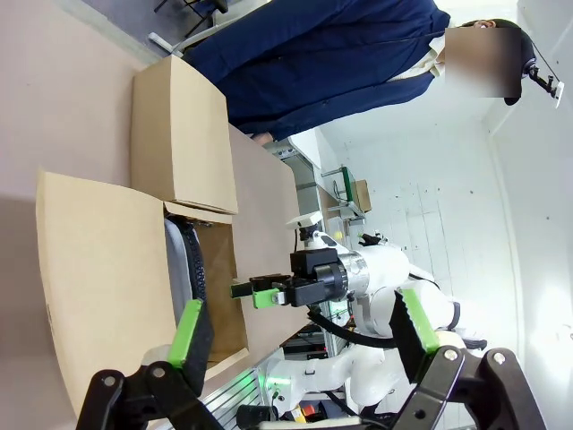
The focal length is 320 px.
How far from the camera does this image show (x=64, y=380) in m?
0.181

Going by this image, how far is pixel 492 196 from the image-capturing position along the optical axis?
2.886 meters

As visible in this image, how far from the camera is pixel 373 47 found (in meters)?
0.678

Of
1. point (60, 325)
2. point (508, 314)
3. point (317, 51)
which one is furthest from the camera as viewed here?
point (508, 314)

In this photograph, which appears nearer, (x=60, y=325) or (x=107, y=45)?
(x=60, y=325)

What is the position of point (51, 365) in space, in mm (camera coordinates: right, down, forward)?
(-259, 160, 265)

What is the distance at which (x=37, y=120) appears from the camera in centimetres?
29.1

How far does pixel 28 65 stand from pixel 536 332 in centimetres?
354.7

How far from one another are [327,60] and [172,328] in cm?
67.0

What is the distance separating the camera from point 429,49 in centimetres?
68.6

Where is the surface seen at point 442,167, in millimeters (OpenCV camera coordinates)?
(1649, -556, 3136)

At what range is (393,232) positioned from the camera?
3255 millimetres

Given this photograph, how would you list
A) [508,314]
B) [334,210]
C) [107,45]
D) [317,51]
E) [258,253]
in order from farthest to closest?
[508,314], [334,210], [258,253], [317,51], [107,45]

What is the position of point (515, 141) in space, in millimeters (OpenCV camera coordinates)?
(2136, -735, 2447)

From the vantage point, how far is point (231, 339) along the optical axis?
0.538 metres

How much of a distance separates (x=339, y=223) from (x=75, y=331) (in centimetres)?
210.9

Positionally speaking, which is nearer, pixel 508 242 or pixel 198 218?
pixel 198 218

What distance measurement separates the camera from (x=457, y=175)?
3062 mm

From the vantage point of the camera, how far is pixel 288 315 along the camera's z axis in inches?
37.80

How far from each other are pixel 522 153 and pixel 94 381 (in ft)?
10.603

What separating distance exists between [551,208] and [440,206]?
4.022ft

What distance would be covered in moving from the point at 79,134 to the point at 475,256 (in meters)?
3.377

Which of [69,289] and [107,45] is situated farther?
[107,45]
